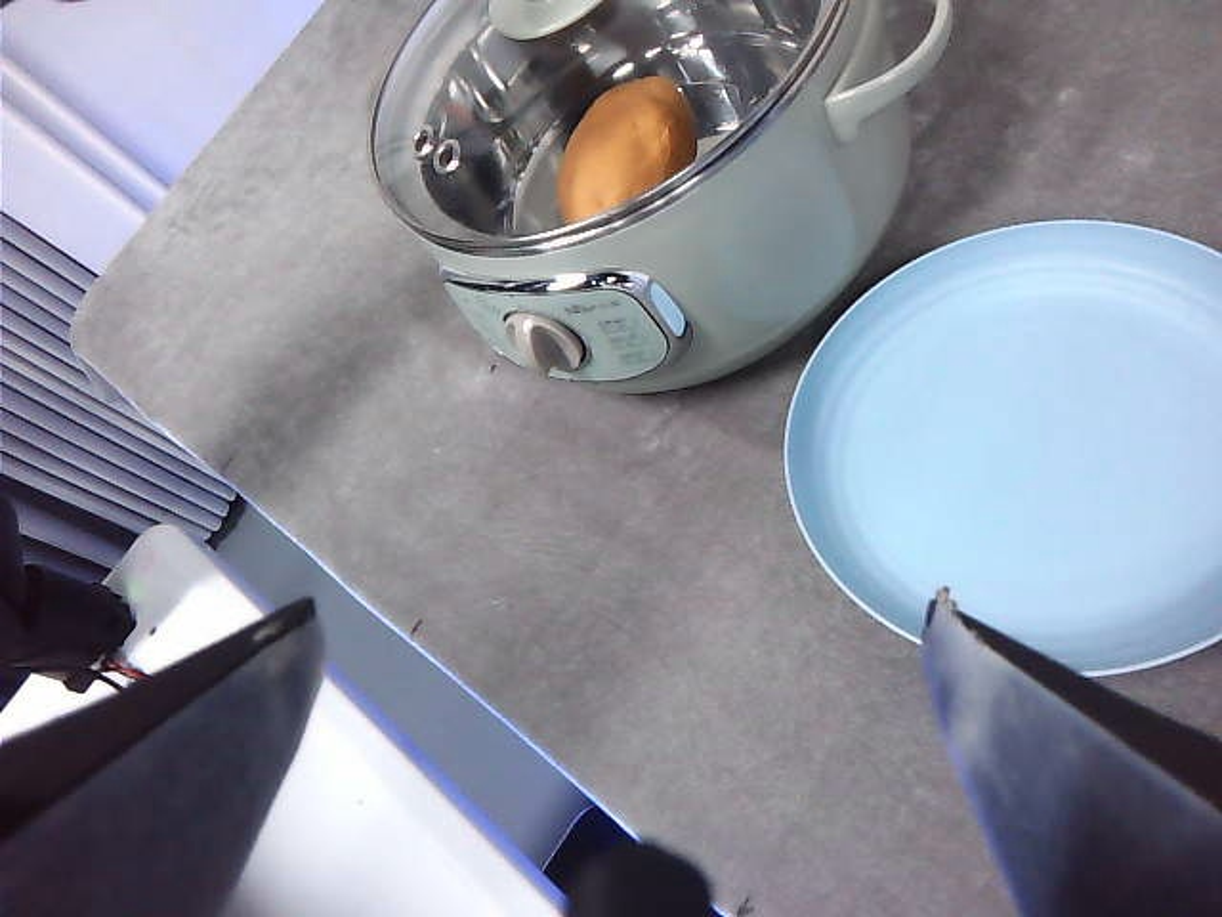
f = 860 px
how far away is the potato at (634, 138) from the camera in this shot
around 39.6 cm
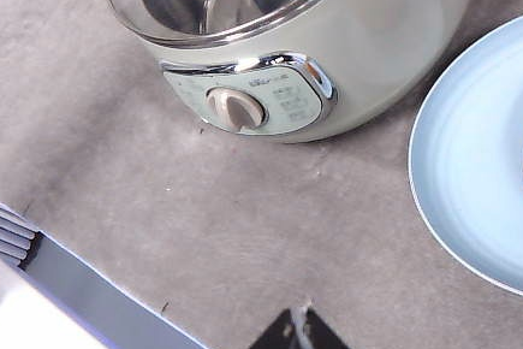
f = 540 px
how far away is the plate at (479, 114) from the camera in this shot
around 37.0 cm
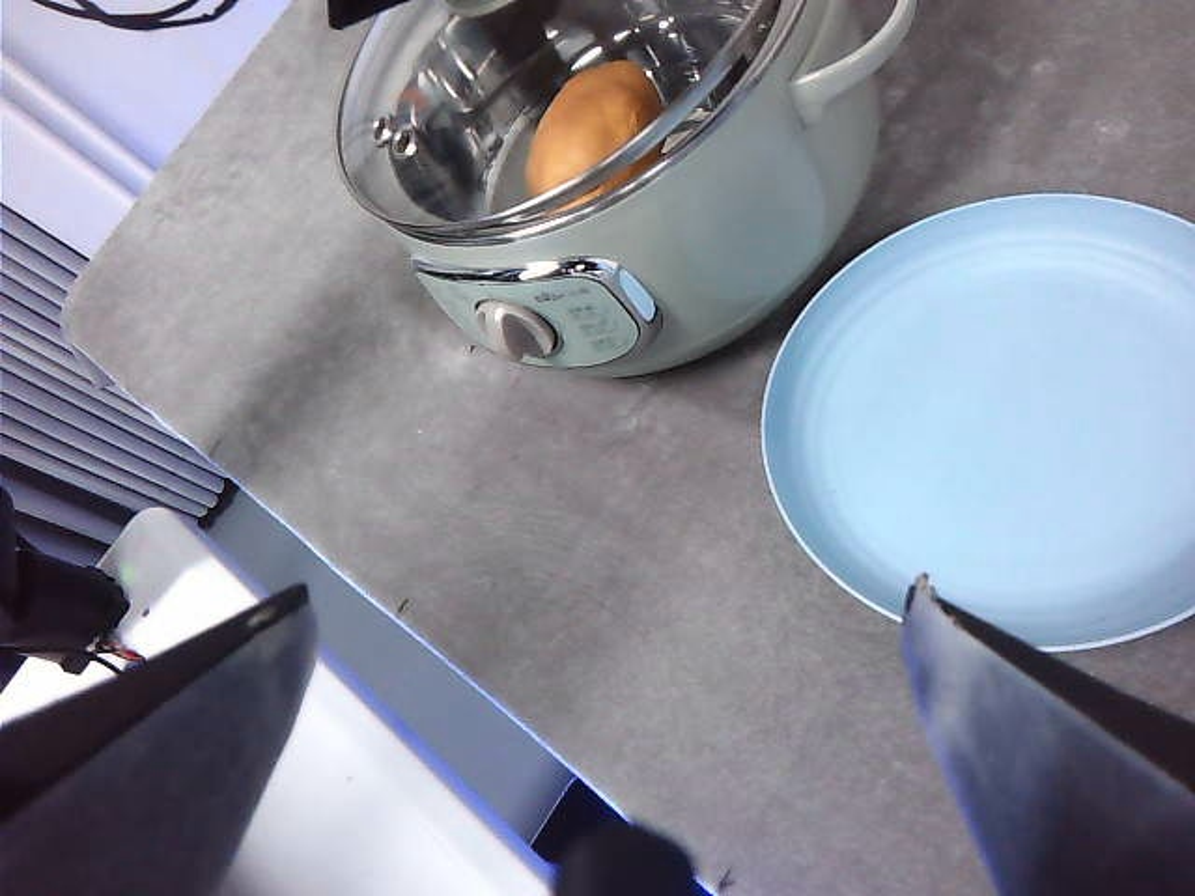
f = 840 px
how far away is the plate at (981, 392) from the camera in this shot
around 36.4 cm
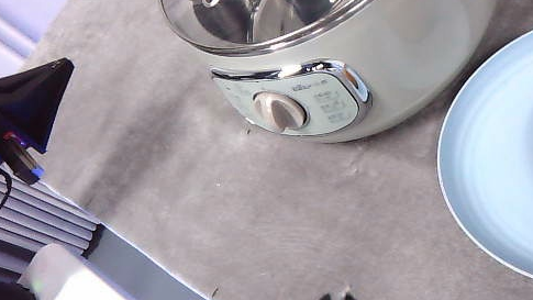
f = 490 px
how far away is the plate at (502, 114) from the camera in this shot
around 37.1 cm
